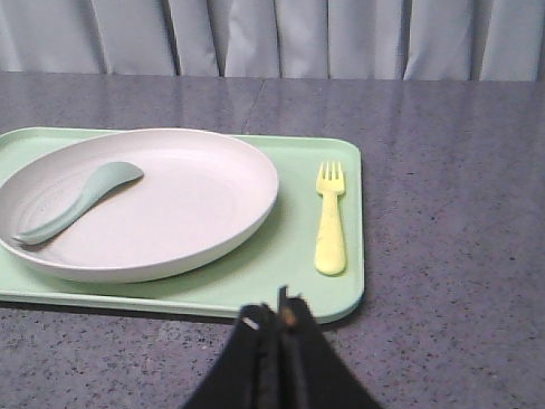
1. At what distance from the camera does the point at [72, 121] appear?
[1] 177 mm [2] 338 mm [3] 645 mm
3
2. What's the range from the camera to the point at [240, 326]?
[1] 100 mm [2] 187 mm [3] 54 mm
1
3. how far the point at [72, 121] from the point at [337, 282]
[1] 415 mm [2] 2545 mm [3] 1390 mm [4] 759 mm
1
4. For this image, determine the depth of the point at [103, 150].
[1] 997 mm [2] 537 mm
2
5. depth of the point at [337, 282]
[1] 239 mm [2] 380 mm
2
